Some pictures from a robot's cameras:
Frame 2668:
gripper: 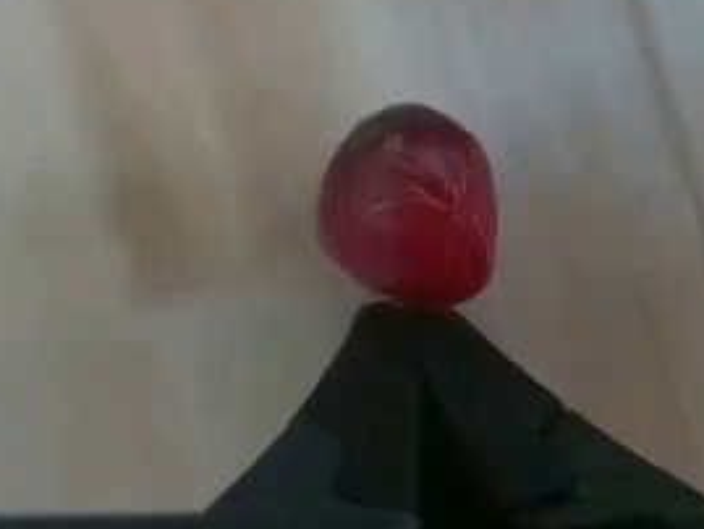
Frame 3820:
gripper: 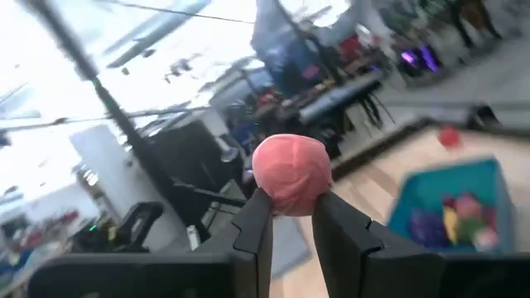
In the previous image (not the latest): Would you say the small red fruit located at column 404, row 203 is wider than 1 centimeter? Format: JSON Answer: {"answer": true}
